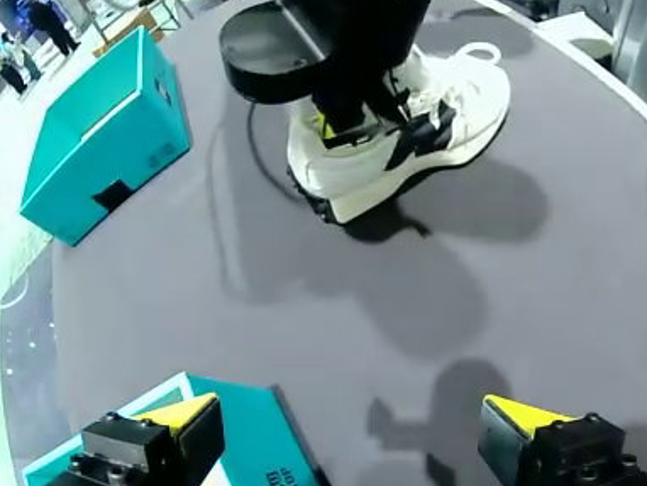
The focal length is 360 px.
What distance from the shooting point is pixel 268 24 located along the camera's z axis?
0.182 metres

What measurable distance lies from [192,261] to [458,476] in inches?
15.21

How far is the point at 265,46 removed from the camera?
0.579 feet

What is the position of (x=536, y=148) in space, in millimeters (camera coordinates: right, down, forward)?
(252, -121, 369)

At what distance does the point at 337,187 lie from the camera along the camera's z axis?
0.355 meters

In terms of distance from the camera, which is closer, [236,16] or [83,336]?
[236,16]

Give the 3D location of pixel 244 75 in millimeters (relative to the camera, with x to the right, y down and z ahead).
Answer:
(-44, -89, 174)

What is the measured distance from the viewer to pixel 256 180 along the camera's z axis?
1.524 ft

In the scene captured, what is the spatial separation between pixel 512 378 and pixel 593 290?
0.126 metres

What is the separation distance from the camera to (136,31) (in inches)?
24.17

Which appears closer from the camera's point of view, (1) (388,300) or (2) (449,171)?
(1) (388,300)

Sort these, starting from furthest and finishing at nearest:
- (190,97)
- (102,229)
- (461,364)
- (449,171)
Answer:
1. (190,97)
2. (102,229)
3. (449,171)
4. (461,364)

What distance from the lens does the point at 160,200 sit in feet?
1.683

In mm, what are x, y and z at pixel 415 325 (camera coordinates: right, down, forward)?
(86, 78, 324)

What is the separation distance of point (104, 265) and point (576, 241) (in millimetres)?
646

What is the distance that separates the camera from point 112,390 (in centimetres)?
39.6

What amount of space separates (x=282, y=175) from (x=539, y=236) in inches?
12.41

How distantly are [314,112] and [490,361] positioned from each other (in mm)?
282

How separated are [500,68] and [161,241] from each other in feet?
1.805

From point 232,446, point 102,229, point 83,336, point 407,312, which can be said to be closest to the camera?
point 232,446

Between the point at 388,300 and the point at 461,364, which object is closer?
the point at 461,364

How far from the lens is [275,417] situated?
0.301m

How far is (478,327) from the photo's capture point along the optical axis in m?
0.305
